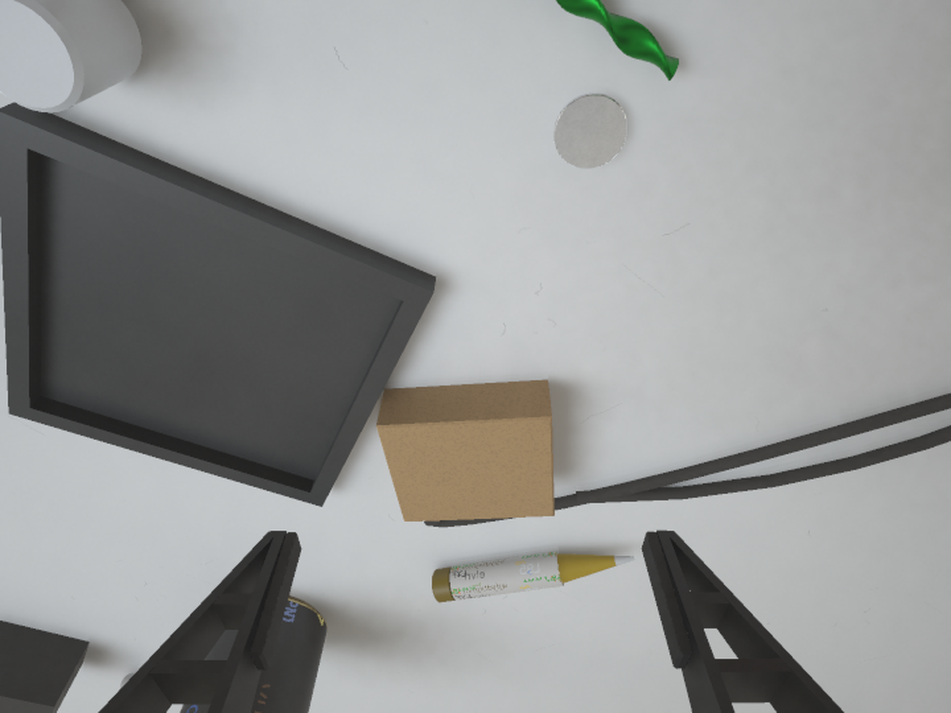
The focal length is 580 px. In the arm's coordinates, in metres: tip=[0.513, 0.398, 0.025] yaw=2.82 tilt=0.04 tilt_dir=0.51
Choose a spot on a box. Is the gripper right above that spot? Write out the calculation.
Box: pixel (469, 450)
Where the gripper would land: (481, 263)
Gap right in the picture ≈ -0.003 m
Gap up in the picture ≈ -0.072 m
Picture right, in the arm's axes = (cos(yaw), sin(yaw)) = (cos(2.82), sin(2.82)) = (-0.949, 0.316)
Picture up, in the arm's axes = (-sin(yaw), cos(yaw)) = (-0.316, -0.949)
Move = gap right × picture right + gap up × picture up = -0.003 × (-0.949, 0.316) + (-0.072) × (-0.316, -0.949) = (0.026, 0.067) m
New position = tip + move = (0.513, 0.398) + (0.026, 0.067) = (0.539, 0.465) m
Distance to move = √(0.026² + 0.067²) = 0.072 m
Lined up (within 0.02 m)? 0.072 ≥ 0.02, so no
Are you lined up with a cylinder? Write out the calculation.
Cylinder: pixel (65, 50)
Where the gripper would land: (481, 263)
Gap right in the picture ≈ -0.095 m
Gap up in the picture ≈ 0.071 m
Picture right, in the arm's axes = (cos(yaw), sin(yaw)) = (cos(2.82), sin(2.82)) = (-0.949, 0.316)
Picture up, in the arm's axes = (-sin(yaw), cos(yaw)) = (-0.316, -0.949)
Move = gap right × picture right + gap up × picture up = -0.095 × (-0.949, 0.316) + 0.071 × (-0.316, -0.949) = (0.068, -0.097) m
New position = tip + move = (0.513, 0.398) + (0.068, -0.097) = (0.581, 0.301) m
Distance to move = √(0.068² + (-0.097)²) = 0.118 m
Lined up (within 0.02 m)? 0.118 ≥ 0.02, so no
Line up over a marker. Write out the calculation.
Marker: pixel (517, 575)
Where the gripper would land: (481, 263)
Gap right in the picture ≈ 0.021 m
Gap up in the picture ≈ -0.175 m
Picture right, in the arm's axes = (cos(yaw), sin(yaw)) = (cos(2.82), sin(2.82)) = (-0.949, 0.316)
Picture up, in the arm's axes = (-sin(yaw), cos(yaw)) = (-0.316, -0.949)
Move = gap right × picture right + gap up × picture up = 0.021 × (-0.949, 0.316) + (-0.175) × (-0.316, -0.949) = (0.035, 0.173) m
New position = tip + move = (0.513, 0.398) + (0.035, 0.173) = (0.548, 0.571) m
Distance to move = √(0.035² + 0.173²) = 0.177 m
Lined up before moving (within 0.02 m)? 0.177 ≥ 0.02, so no
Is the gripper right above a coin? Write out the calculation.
Coin: pixel (591, 131)
Where the gripper would land: (481, 263)
Gap right in the picture ≈ 0.032 m
Gap up in the picture ≈ 0.046 m
Picture right, in the arm's axes = (cos(yaw), sin(yaw)) = (cos(2.82), sin(2.82)) = (-0.949, 0.316)
Picture up, in the arm's axes = (-sin(yaw), cos(yaw)) = (-0.316, -0.949)
Move = gap right × picture right + gap up × picture up = 0.032 × (-0.949, 0.316) + 0.046 × (-0.316, -0.949) = (-0.045, -0.034) m
New position = tip + move = (0.513, 0.398) + (-0.045, -0.034) = (0.468, 0.364) m
Distance to move = √((-0.045)² + (-0.034)²) = 0.056 m
Lined up (within 0.02 m)? 0.056 ≥ 0.02, so no
